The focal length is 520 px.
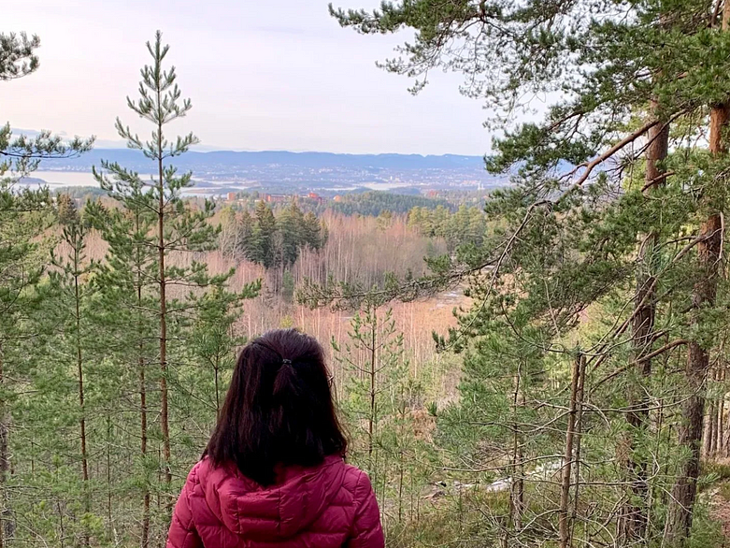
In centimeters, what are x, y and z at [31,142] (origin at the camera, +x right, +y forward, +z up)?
(-311, 493, 123)

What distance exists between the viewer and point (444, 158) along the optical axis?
75998 mm

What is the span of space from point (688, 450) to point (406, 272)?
2658 millimetres

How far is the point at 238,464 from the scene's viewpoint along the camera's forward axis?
1.47 metres

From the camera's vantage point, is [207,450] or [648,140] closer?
[207,450]

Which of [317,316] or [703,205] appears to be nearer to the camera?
[703,205]

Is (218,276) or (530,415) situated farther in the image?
(218,276)

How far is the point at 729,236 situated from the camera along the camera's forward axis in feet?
15.7

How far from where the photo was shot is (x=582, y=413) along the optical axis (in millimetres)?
2638

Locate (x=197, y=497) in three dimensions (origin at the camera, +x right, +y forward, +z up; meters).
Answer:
(-0.49, 1.53, -0.65)

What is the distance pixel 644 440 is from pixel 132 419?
8.97m

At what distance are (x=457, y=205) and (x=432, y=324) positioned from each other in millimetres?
7533

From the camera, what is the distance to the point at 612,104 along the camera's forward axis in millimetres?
4336

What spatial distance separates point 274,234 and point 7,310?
3099 cm

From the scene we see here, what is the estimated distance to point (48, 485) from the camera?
20.9 ft

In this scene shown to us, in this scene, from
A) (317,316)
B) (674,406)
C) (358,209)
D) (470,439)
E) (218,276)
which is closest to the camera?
(674,406)

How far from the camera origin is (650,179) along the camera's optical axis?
4663 millimetres

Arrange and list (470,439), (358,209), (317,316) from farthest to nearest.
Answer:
(358,209)
(317,316)
(470,439)

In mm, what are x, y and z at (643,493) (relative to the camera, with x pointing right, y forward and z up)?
(1884, 3501, -1482)

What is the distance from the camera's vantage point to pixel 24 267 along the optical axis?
27.3ft

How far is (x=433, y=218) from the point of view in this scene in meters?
38.9

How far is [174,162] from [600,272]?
16.5ft

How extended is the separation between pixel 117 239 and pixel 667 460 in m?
6.27
